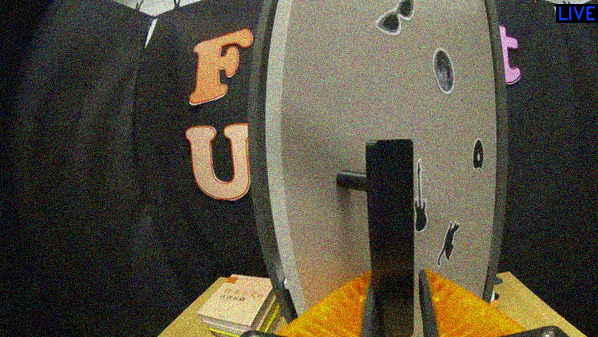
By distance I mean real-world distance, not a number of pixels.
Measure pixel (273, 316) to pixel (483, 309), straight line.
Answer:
That's roughly 68.2 cm.
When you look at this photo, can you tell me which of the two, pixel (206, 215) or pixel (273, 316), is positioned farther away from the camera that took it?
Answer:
Pixel (206, 215), by depth.
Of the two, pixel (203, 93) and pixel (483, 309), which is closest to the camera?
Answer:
That's pixel (483, 309).
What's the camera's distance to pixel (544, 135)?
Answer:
63.9 cm or so.
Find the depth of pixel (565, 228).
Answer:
It's about 63.2 cm away.
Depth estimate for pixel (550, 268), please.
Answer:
Maybe 66.1 cm.
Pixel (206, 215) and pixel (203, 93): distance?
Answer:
~45.9 cm
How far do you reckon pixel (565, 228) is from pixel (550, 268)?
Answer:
~20.8 cm
